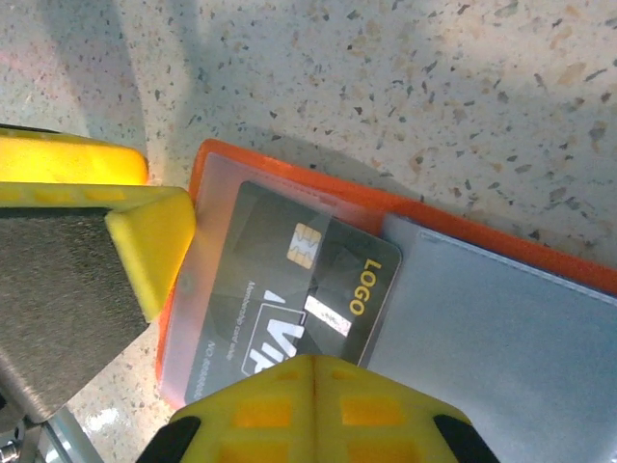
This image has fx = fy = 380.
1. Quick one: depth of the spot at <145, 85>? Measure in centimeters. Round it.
16
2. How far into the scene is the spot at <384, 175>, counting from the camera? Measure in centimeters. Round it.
10
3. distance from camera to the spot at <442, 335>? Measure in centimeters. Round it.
9
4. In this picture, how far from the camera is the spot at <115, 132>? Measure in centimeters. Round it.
17
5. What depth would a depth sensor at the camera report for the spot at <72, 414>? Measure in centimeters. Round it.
22
